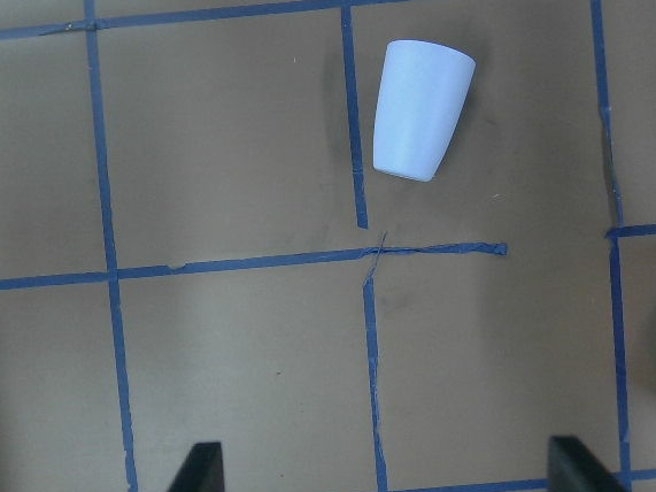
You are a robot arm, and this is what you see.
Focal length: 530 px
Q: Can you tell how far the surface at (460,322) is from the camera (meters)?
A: 0.506 m
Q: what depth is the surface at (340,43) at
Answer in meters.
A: 0.508 m
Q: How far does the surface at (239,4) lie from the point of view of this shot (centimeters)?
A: 50.9 cm
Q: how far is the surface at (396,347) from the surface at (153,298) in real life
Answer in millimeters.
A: 238 mm
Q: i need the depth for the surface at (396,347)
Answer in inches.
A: 20.0 in
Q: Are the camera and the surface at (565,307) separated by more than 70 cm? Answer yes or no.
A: no
